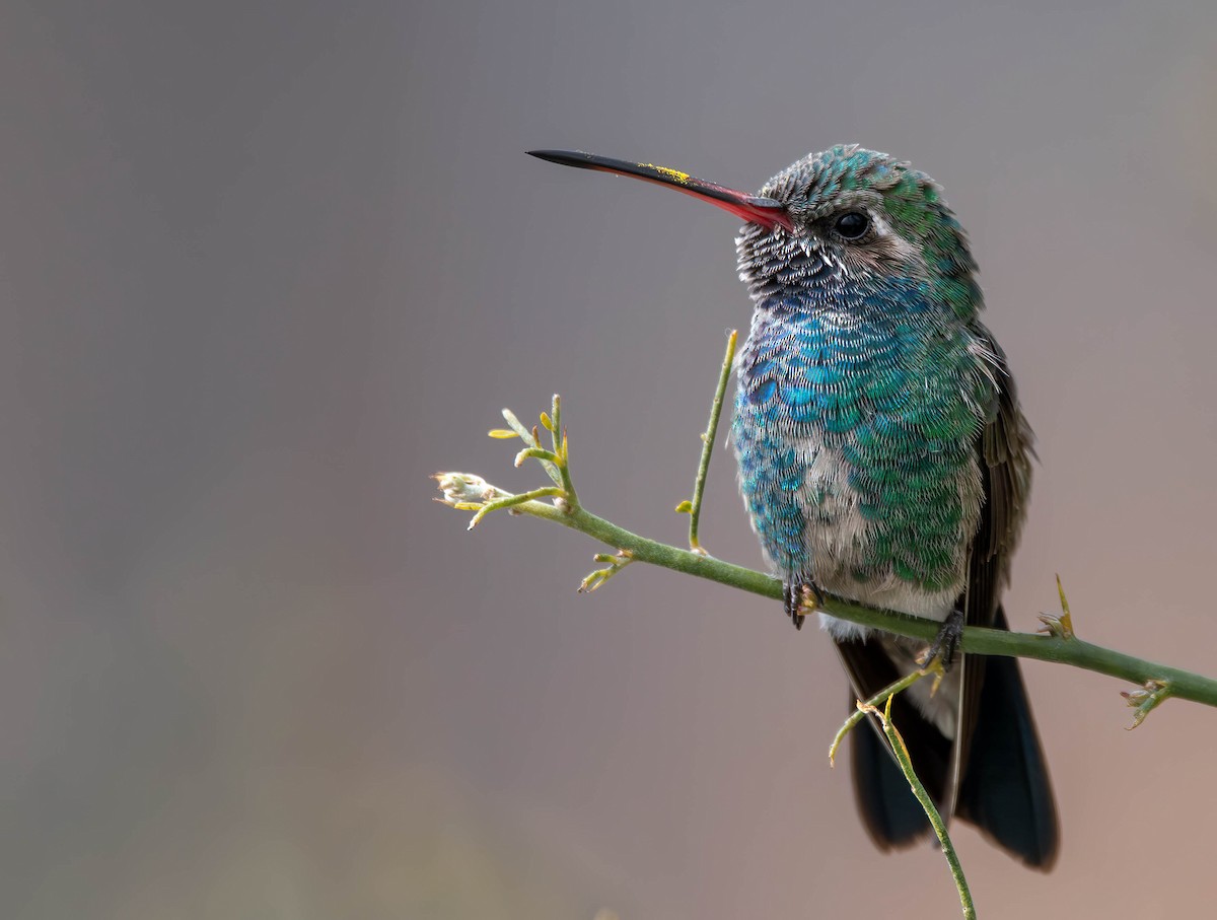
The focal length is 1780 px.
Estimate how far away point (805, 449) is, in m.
0.17
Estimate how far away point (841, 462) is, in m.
0.17
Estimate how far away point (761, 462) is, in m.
0.18
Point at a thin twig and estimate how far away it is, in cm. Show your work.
Pixel: (708, 445)
Edge pixels: (689, 548), (732, 329)
Apparent span = sqrt((732 - 689)**2 + (548 - 329)**2) = 223 px
Real span ~ 1.8 cm
Distance = focal length * real span / apparent span = 1780 * 1.8 / 223 = 14.4 cm
